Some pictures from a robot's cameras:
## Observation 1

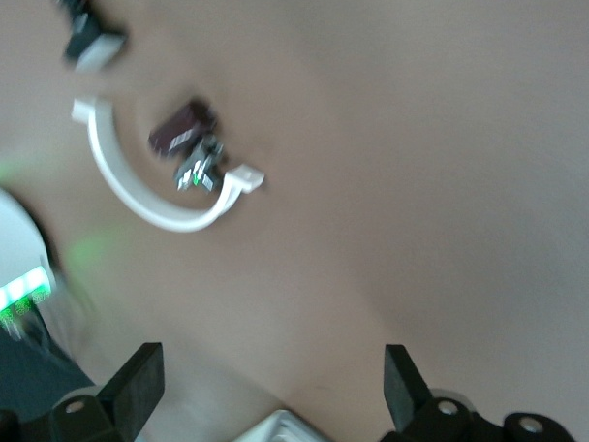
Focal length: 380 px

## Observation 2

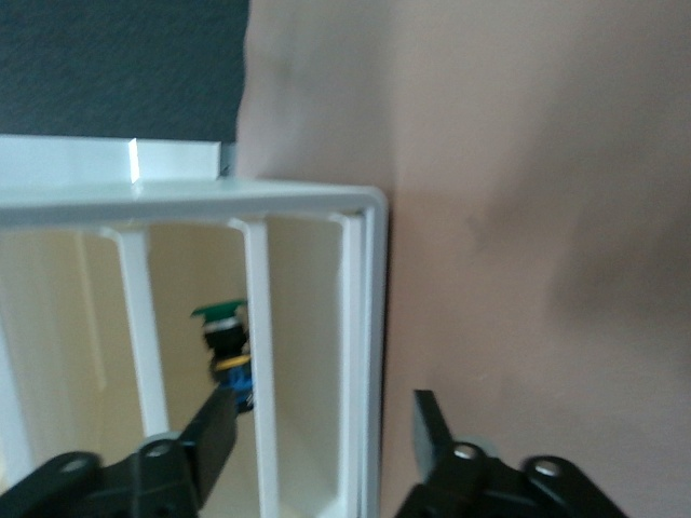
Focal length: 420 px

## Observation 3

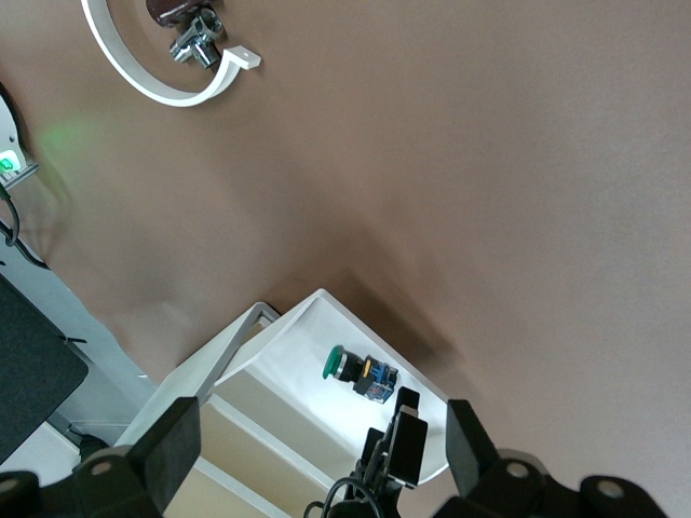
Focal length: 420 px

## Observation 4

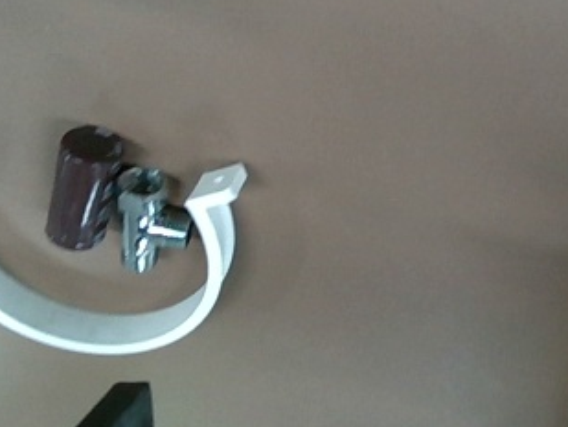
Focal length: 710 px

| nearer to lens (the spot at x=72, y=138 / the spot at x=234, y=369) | The spot at x=72, y=138. |
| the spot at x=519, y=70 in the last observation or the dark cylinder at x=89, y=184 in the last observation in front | The spot at x=519, y=70 in the last observation. |
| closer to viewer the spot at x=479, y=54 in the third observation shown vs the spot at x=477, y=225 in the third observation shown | The spot at x=479, y=54 in the third observation shown. |
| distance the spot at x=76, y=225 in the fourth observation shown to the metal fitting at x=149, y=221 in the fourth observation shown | 3.5cm. |
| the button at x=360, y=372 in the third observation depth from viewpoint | 46.2cm. |
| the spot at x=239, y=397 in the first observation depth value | 52.5cm. |
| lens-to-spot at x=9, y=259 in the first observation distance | 48.8cm. |
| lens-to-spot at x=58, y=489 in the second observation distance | 9.4cm. |
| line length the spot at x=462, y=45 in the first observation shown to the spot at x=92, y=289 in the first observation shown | 54.8cm. |
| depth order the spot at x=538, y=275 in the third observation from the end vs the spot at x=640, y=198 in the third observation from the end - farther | The spot at x=538, y=275 in the third observation from the end. |
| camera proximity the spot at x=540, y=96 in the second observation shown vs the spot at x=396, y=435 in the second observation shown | The spot at x=540, y=96 in the second observation shown. |
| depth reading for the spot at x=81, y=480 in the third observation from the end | 9.9cm. |
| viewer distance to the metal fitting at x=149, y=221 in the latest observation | 38.6cm. |
